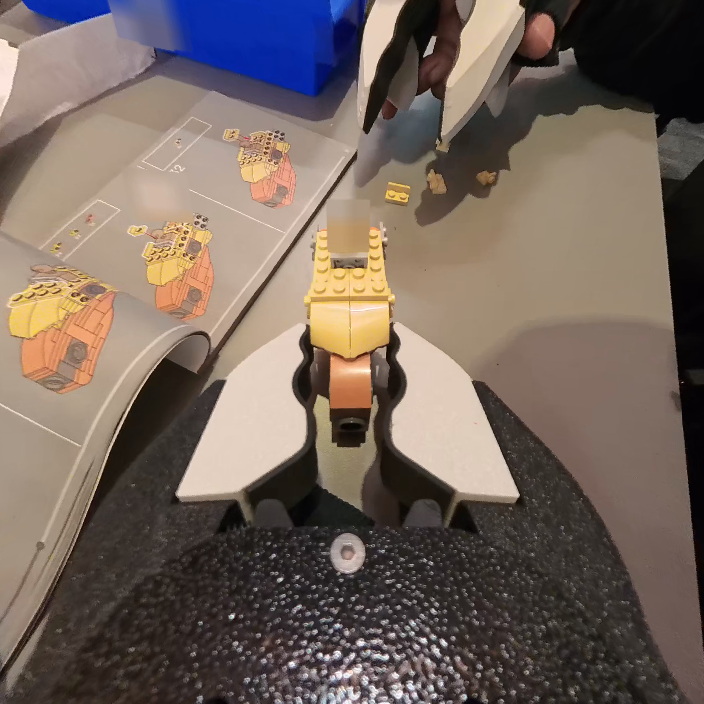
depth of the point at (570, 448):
157 millimetres
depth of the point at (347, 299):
121 millimetres
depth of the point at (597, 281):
198 millimetres
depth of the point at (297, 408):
82 millimetres
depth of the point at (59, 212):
185 millimetres
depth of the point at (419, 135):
236 millimetres
